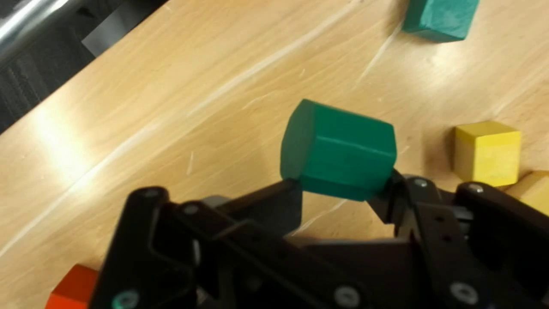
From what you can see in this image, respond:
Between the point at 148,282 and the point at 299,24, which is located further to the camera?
the point at 299,24

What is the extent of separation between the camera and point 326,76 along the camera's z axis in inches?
8.86

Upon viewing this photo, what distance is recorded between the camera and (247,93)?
0.734ft

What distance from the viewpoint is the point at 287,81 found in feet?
0.734

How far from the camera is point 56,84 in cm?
104.9

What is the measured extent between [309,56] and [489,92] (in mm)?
140

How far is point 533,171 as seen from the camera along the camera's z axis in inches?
10.17

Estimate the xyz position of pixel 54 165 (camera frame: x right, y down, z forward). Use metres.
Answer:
(-0.159, 0.007, 0.226)

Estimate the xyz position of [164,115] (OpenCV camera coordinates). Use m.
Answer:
(-0.078, -0.029, 0.223)

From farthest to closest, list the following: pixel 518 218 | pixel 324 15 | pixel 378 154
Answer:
pixel 324 15 > pixel 378 154 > pixel 518 218

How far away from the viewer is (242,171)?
23.9 cm

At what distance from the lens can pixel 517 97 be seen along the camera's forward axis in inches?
9.46

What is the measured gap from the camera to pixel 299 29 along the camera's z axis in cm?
21.5

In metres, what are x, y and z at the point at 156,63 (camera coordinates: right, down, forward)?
(-0.081, -0.063, 0.213)

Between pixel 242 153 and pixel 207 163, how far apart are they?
28mm

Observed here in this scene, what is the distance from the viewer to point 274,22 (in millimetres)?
212

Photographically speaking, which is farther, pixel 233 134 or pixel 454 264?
pixel 233 134

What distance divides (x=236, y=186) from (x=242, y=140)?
0.036m

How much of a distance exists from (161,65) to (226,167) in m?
0.084

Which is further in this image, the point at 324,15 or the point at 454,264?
the point at 324,15

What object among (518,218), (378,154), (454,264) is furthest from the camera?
(378,154)

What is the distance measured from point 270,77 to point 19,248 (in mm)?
231

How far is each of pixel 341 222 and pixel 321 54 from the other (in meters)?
0.132
